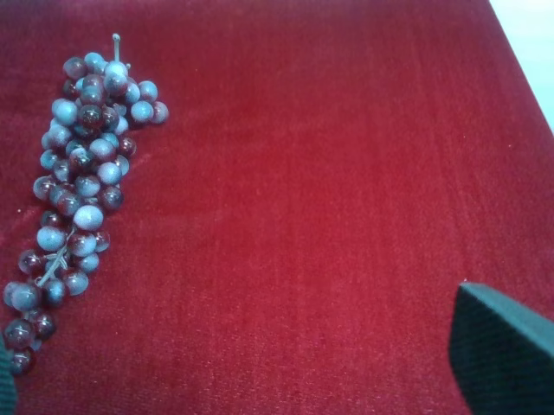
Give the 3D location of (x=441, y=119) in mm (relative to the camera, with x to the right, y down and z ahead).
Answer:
(148, -92, 496)

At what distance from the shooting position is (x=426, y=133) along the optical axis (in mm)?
486

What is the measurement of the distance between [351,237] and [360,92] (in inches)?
6.50

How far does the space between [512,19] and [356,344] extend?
423 millimetres

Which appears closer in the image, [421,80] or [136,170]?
[136,170]

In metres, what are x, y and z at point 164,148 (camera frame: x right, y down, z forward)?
(-0.102, -0.061, 0.462)

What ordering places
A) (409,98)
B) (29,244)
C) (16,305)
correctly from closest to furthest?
1. (16,305)
2. (29,244)
3. (409,98)

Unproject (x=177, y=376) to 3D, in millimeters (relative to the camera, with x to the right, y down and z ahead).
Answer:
(-70, 105, 356)

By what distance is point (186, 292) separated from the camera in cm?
38.9

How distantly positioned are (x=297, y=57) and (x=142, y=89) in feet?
0.546

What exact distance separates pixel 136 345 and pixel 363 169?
233 millimetres

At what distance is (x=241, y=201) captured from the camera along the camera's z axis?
0.435 m

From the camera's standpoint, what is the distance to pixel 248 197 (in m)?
0.438

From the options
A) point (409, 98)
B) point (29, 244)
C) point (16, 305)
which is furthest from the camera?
point (409, 98)

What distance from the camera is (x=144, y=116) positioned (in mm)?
446

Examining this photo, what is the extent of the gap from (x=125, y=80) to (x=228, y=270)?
170 millimetres

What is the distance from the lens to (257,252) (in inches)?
16.12

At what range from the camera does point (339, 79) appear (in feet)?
1.703

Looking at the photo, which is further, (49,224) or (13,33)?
(13,33)

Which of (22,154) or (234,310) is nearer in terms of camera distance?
(234,310)

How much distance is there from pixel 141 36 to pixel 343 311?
1.146 feet

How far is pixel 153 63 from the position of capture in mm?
519

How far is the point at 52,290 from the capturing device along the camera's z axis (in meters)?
0.352
